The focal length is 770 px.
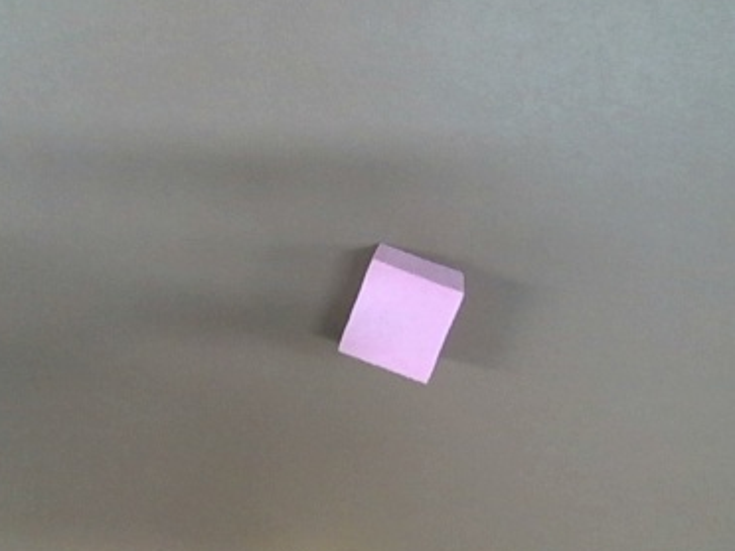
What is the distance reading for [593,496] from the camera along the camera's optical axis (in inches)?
21.07

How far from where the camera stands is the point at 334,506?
22.03 inches

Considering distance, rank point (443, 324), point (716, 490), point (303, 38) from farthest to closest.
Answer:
point (716, 490) → point (303, 38) → point (443, 324)

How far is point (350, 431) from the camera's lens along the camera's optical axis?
0.545 meters

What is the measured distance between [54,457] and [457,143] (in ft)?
1.263

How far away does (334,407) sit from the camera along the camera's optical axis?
1.782 feet

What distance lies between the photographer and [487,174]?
496mm

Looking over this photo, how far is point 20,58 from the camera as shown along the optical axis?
0.515 metres

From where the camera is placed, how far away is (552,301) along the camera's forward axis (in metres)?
0.509

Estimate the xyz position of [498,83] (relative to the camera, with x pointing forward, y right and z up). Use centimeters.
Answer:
(48.4, 8.1, 11.9)

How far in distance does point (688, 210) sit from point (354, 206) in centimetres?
21.0

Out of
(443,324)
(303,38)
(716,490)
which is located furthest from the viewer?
(716,490)

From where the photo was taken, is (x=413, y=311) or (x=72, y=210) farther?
(x=72, y=210)

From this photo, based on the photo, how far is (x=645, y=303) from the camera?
1.648 ft

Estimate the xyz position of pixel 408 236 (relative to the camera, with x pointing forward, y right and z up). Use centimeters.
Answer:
(51.0, 2.6, 2.6)

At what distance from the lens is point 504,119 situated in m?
0.488

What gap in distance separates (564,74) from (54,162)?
347 mm

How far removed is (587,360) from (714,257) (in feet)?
0.333

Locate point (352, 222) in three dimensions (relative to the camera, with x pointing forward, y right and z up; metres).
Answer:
(0.513, -0.010, 0.035)

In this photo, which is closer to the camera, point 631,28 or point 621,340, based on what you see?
point 631,28

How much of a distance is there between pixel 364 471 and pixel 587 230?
229mm

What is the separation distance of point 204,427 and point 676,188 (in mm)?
361

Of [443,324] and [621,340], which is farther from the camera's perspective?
[621,340]
